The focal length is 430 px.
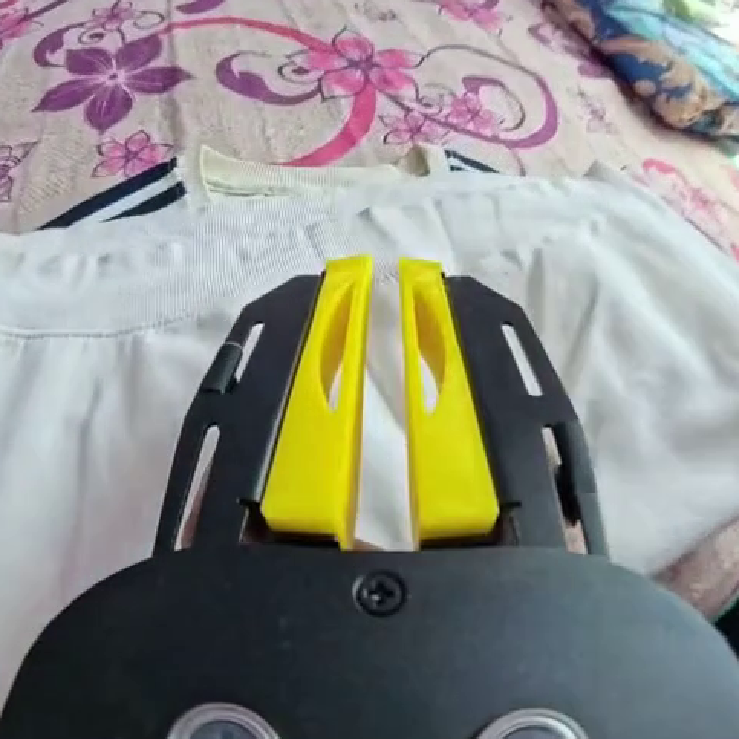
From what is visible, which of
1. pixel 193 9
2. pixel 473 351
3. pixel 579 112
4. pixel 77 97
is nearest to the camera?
pixel 473 351

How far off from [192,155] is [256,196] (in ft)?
0.215

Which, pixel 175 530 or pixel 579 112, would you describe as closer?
pixel 175 530

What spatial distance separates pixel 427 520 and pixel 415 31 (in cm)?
60.3

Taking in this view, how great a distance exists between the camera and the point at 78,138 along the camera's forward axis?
0.974 feet

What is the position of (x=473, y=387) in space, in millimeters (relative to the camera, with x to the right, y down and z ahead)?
(21, 4, 85)

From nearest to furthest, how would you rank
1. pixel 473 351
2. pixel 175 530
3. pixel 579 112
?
pixel 175 530, pixel 473 351, pixel 579 112

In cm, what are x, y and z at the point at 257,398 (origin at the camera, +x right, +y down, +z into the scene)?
(-2.2, 0.6, 8.4)

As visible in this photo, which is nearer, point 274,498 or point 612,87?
point 274,498

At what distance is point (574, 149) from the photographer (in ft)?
1.373

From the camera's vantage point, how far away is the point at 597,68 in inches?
20.08

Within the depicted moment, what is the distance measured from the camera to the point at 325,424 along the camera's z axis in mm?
81

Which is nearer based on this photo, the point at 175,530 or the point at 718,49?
the point at 175,530

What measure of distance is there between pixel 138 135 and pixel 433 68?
1.133 ft

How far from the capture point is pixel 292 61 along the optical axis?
38.0 centimetres

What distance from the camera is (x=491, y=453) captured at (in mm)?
75

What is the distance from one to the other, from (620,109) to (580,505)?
0.658 meters

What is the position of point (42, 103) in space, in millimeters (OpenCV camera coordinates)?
(-336, -238, 298)

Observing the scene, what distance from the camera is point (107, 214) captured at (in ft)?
0.872

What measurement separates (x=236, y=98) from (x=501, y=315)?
38.1cm

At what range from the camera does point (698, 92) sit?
428mm

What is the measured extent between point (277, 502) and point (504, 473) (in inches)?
1.50

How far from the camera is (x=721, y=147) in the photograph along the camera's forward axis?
51.1cm
